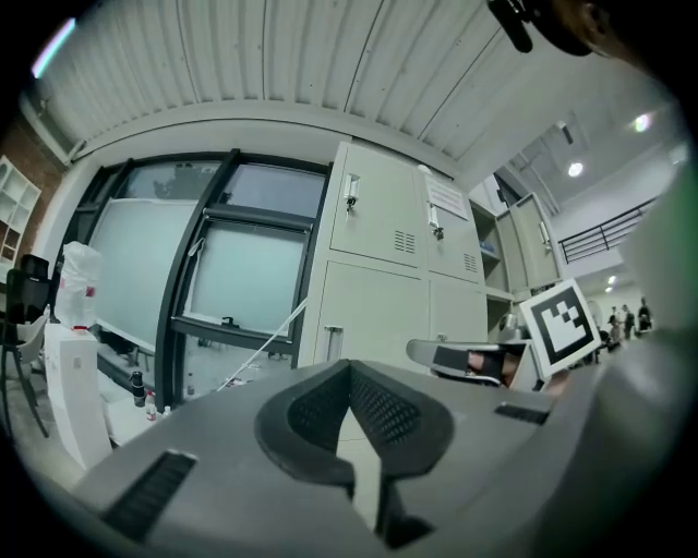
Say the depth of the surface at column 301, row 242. It's about 1169mm away.
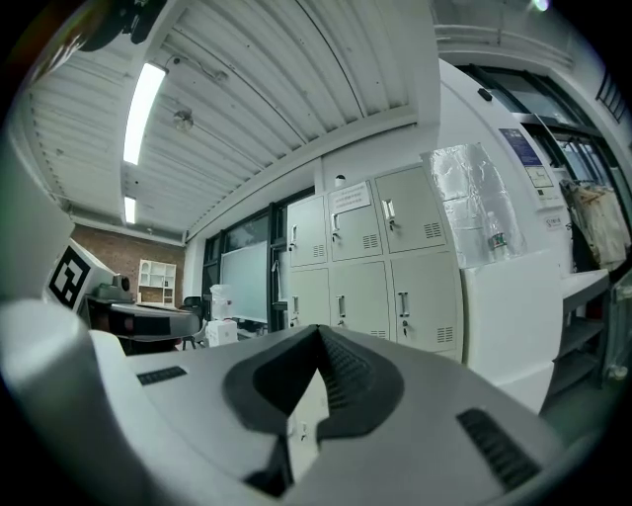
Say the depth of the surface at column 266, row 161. It's about 1803mm away.
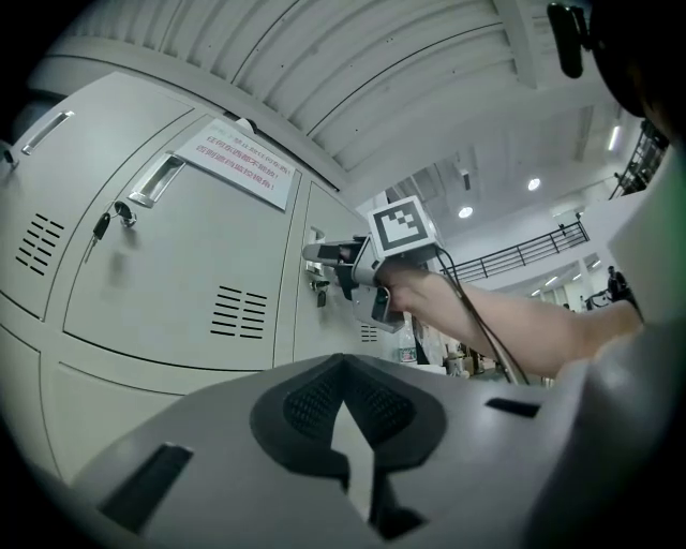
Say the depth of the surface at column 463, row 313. It's about 165mm away.
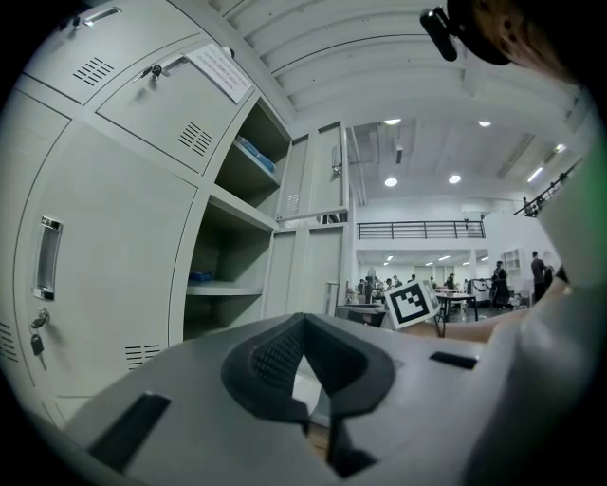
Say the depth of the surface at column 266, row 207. It's about 602mm away.
